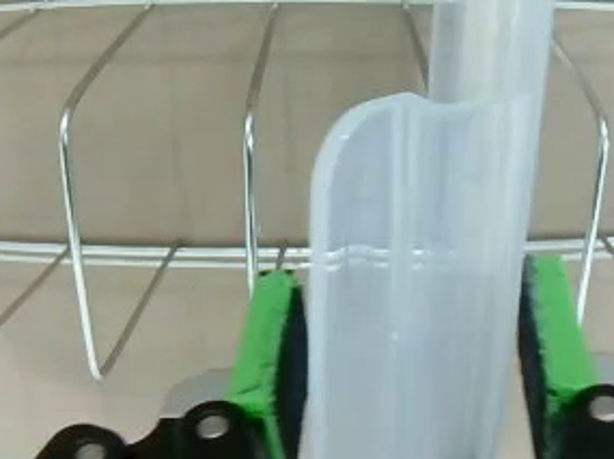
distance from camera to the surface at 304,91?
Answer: 24.7 centimeters
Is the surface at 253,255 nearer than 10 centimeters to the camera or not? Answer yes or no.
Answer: no
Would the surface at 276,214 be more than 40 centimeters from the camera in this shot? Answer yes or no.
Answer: no
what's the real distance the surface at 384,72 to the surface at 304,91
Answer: 2.6 centimeters
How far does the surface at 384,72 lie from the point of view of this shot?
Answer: 24.3 centimeters
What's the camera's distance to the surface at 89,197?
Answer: 26.9 centimeters
